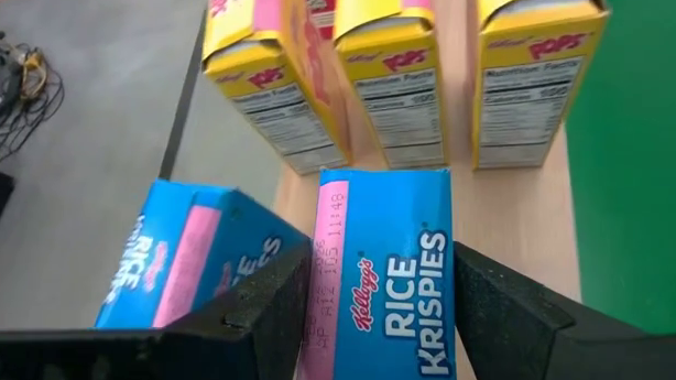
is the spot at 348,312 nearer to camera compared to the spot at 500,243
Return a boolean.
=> True
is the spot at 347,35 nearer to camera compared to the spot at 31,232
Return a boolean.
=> True
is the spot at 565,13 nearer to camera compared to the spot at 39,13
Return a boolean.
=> True
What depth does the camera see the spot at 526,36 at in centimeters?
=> 12.6 cm
